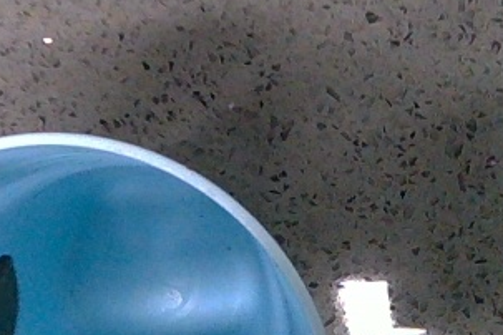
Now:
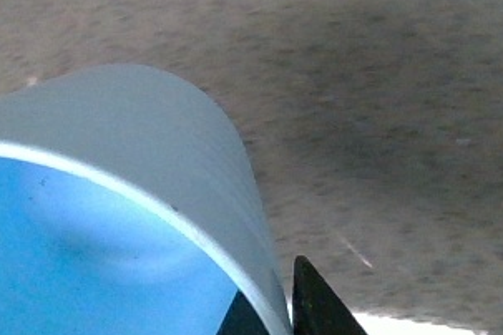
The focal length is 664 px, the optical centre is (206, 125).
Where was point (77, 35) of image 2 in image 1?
out of view
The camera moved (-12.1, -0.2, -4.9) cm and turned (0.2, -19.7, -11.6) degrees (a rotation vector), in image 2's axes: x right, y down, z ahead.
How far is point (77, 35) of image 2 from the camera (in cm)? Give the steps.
Same point in image 1: out of view, so can't triangulate
Depth by eye ≈ 31.7 cm
